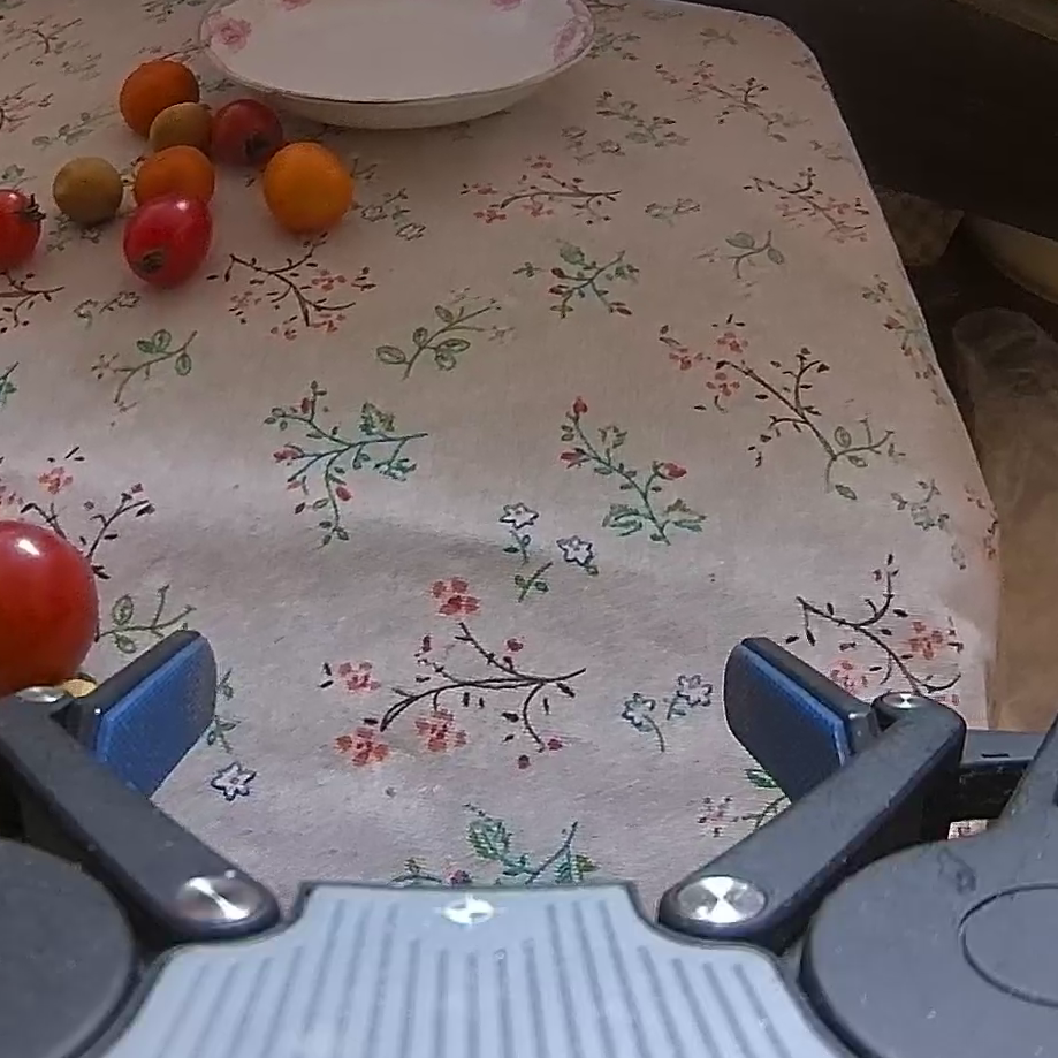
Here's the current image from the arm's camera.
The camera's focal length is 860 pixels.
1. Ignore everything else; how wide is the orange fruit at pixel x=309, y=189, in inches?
Maybe 1.2 in.
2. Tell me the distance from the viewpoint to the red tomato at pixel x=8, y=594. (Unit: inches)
Roughly 6.7 in.
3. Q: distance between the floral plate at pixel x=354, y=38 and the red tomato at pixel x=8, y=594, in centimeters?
My estimate is 33.1 cm.
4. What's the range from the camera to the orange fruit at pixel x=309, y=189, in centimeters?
It's 29.1 cm away.
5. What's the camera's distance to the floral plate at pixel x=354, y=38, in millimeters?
Estimated at 396 mm.
